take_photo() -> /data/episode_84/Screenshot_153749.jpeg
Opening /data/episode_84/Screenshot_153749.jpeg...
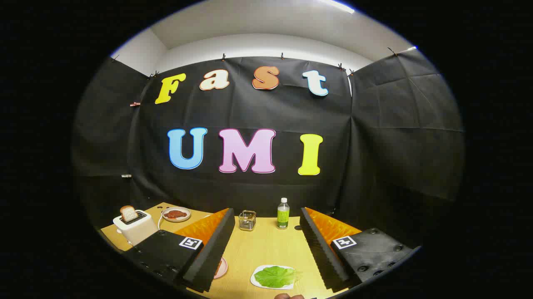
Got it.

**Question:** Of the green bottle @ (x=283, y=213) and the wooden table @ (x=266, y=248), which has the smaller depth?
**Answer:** The nearer to the camera, of the green bottle @ (x=283, y=213) and the wooden table @ (x=266, y=248), is the wooden table.

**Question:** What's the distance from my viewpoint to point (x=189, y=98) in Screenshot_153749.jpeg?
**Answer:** From where the picture was taken, point (x=189, y=98) in Screenshot_153749.jpeg is about 0.794 m away.

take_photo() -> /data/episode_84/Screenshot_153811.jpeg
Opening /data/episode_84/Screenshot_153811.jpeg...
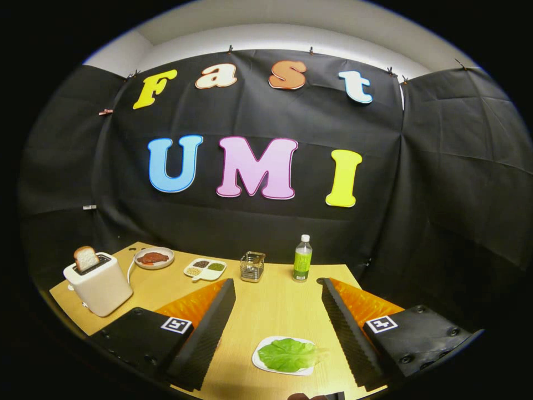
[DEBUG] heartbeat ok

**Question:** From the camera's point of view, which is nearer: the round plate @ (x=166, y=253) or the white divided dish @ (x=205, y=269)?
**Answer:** For the round plate @ (x=166, y=253) versus the white divided dish @ (x=205, y=269), closer to the camera is the white divided dish.

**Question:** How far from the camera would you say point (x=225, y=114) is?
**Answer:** The distance between the camera and point (x=225, y=114) comes out to 0.765 m.

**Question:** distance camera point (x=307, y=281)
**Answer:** Looking through the camera, point (x=307, y=281) is about 0.611 m away.

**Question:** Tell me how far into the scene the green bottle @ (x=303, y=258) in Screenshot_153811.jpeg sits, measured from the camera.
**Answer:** From where the picture was taken, the green bottle @ (x=303, y=258) in Screenshot_153811.jpeg is about 0.593 m away.

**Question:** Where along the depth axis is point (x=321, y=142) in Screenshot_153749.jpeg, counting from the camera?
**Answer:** From the lens, point (x=321, y=142) in Screenshot_153749.jpeg is about 0.876 m away.

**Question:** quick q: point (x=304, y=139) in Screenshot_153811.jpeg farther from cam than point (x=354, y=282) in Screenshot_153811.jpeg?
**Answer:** Yes.

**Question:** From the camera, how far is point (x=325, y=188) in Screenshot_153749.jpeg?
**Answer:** Along the camera's viewing axis, point (x=325, y=188) in Screenshot_153749.jpeg is 0.894 m out.

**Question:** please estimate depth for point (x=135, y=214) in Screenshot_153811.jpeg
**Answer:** Seen from the camera, point (x=135, y=214) in Screenshot_153811.jpeg lies at a depth of 0.865 m.

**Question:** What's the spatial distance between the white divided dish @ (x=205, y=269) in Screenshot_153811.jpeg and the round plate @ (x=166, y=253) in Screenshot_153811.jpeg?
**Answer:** In the real scene, the white divided dish @ (x=205, y=269) in Screenshot_153811.jpeg and the round plate @ (x=166, y=253) in Screenshot_153811.jpeg are separated by 0.270 m, point to point.

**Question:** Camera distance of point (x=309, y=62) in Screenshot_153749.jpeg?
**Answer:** Judging by eye, point (x=309, y=62) in Screenshot_153749.jpeg is 0.849 m from the camera.

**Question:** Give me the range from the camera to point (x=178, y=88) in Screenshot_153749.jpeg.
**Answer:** Judging by eye, point (x=178, y=88) in Screenshot_153749.jpeg is 0.779 m from the camera.

